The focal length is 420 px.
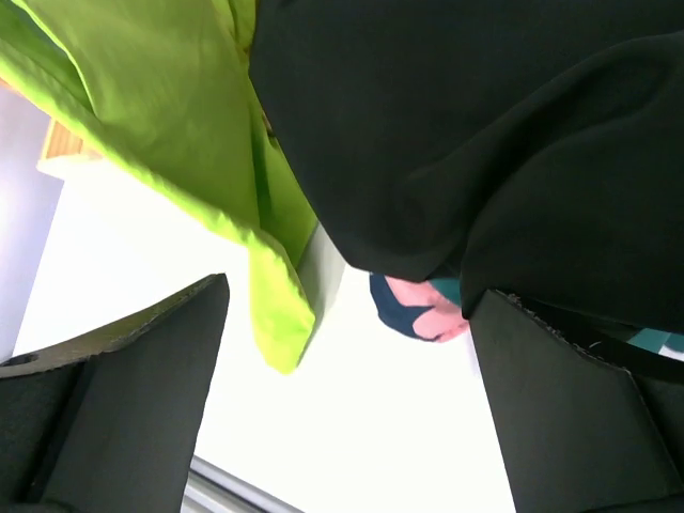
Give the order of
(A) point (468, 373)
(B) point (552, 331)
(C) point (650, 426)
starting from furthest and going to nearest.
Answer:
1. (A) point (468, 373)
2. (B) point (552, 331)
3. (C) point (650, 426)

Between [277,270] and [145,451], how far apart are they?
244mm

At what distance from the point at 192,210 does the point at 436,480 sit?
26.7 cm

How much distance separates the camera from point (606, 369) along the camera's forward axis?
7.3 centimetres

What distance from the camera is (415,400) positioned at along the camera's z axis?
329 millimetres

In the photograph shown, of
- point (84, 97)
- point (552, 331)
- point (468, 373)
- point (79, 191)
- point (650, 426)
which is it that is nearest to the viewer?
point (650, 426)

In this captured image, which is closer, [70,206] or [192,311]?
[192,311]

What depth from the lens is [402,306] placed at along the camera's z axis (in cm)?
31.0

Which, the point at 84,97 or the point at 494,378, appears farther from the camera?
the point at 84,97

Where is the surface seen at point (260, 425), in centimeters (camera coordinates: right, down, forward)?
(-8.2, 18.0, 39.3)

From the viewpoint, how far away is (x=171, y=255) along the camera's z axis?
52.4 cm

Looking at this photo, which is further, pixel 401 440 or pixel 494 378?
pixel 401 440

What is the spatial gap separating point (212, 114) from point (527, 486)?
29.9 centimetres

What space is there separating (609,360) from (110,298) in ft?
2.006

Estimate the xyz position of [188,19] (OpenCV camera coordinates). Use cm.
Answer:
(-11.2, -15.5, 29.9)

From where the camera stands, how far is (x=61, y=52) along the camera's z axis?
21.5 cm

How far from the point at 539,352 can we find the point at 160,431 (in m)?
0.095

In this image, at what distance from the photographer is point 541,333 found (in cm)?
9.7

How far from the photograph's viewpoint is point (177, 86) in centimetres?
27.7

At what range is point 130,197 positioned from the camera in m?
0.603

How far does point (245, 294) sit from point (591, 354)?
0.399 m

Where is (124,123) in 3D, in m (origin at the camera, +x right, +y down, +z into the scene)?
(-0.126, -0.065, 0.238)

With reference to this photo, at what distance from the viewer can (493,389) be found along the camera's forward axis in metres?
0.129
